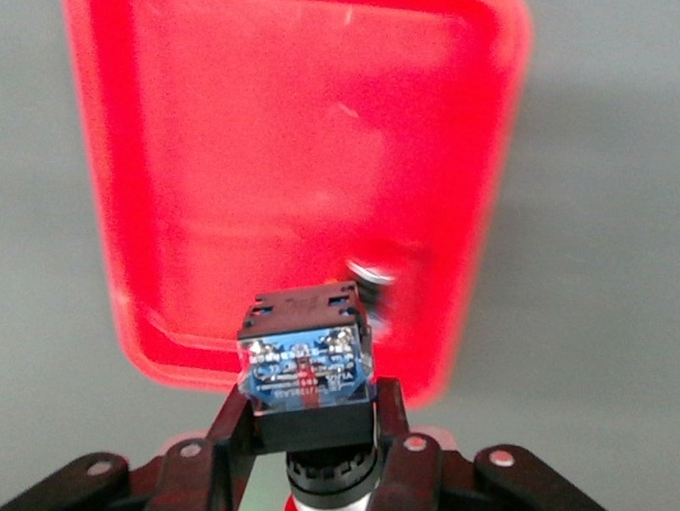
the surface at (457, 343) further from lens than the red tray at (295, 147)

yes

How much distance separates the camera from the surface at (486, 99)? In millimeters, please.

Looks like 300 mm.

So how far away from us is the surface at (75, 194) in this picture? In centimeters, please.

Looks like 37.3 cm.

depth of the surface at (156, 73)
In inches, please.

Roughly 12.7 in.

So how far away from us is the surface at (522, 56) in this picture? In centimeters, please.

28.1 cm, roughly.

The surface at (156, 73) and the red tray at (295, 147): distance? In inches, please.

Approximately 4.0 in.

